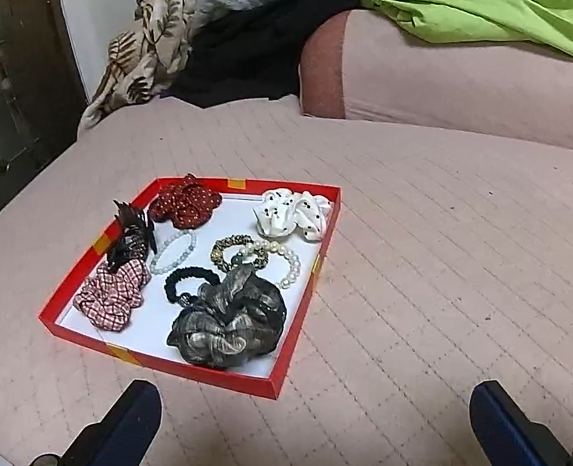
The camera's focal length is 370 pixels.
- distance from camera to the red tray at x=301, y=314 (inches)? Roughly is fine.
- 12 in
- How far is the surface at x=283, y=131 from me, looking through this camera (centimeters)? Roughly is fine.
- 66 cm
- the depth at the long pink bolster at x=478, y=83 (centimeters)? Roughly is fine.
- 59 cm
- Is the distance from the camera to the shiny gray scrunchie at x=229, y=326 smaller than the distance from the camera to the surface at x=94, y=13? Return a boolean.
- True
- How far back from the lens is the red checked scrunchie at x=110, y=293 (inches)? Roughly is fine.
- 13 in
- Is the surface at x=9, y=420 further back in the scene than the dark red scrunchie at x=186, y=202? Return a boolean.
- False
